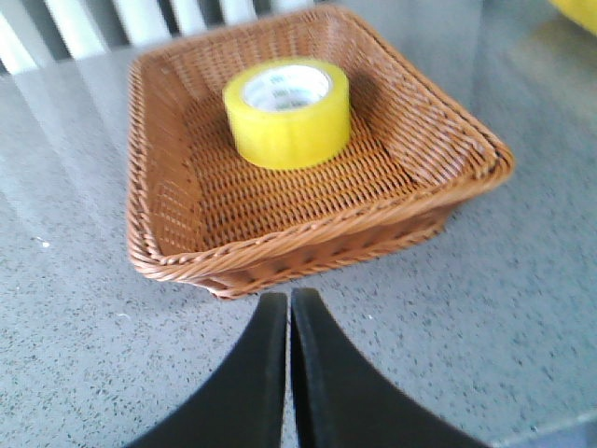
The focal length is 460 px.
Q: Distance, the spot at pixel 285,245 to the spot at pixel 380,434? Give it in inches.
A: 7.5
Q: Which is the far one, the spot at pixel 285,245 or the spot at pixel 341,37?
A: spot at pixel 341,37
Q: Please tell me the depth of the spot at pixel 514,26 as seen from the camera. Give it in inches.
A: 22.7
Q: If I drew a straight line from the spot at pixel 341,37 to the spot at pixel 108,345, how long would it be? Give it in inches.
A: 14.7
